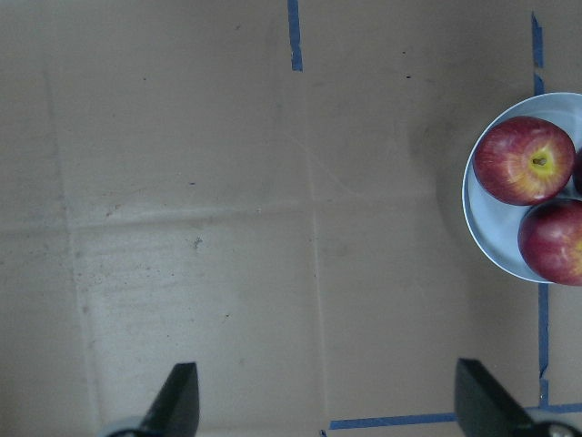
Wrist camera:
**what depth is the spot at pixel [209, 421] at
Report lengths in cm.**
44.8 centimetres

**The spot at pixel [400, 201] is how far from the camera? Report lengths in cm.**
42.5 centimetres

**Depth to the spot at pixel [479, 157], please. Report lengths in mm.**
377 millimetres

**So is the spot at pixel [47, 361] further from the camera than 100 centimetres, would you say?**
no

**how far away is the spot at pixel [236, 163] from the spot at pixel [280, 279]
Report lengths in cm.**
12.6 centimetres

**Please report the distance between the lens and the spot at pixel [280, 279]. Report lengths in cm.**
43.4 centimetres

